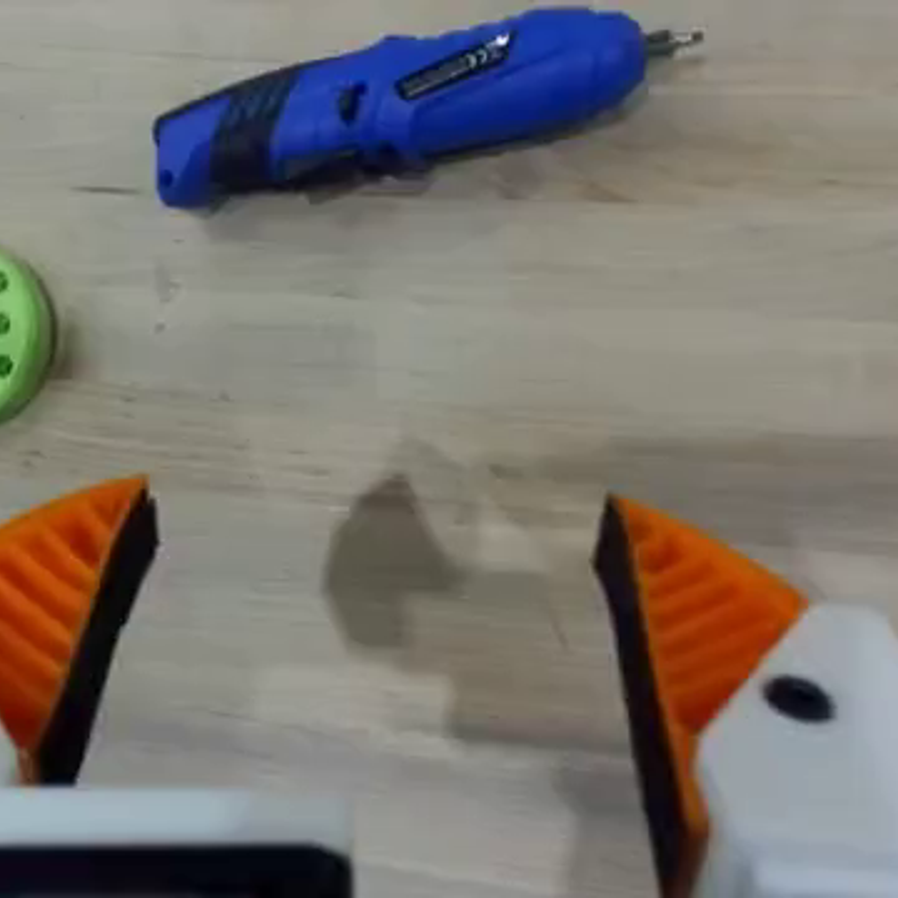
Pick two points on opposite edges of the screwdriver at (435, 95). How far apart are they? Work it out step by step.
Physical span ~ 23.4 cm
Edge pixels: (156, 155), (700, 39)
Span in pixels = sqrt((700 - 156)**2 + (155 - 39)**2) = 556 px
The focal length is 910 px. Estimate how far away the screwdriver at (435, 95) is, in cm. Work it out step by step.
Distance from the camera = focal length * physical span / span in pixels = 910 * 23.4 / 556 = 38.3 cm
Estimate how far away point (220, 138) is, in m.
0.379
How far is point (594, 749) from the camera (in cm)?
36.8
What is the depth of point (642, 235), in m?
0.382
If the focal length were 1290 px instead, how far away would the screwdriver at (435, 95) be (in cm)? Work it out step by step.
Distance from the camera = focal length * physical span / span in pixels = 1290 * 23.4 / 556 = 54.3 cm
